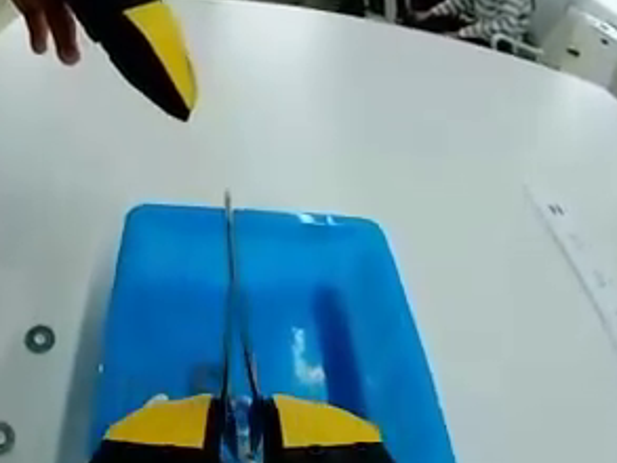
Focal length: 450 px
Question: What's the range from the camera to pixel 26,184?
Answer: 25.3 cm

Question: What is the true 3D distance from pixel 483,22 to pixel 60,217?
Answer: 209.4 cm

Question: Checking: how far is pixel 211,154 from my camera right now?
Answer: 32.1 cm

